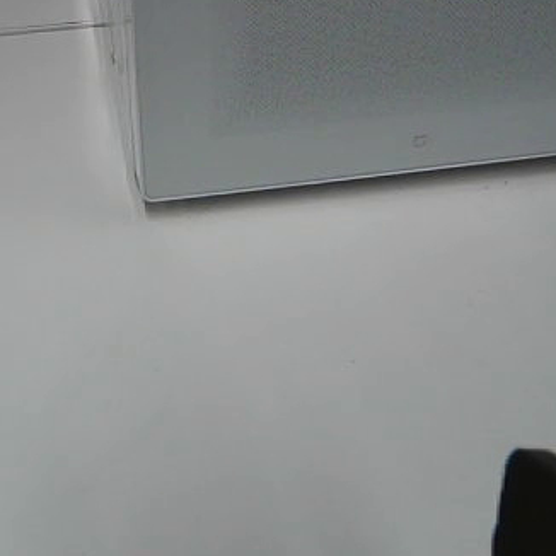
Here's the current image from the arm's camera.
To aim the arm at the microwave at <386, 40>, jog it 12 cm to the right and 4 cm up.
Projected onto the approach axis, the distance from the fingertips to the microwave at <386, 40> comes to 33 cm.
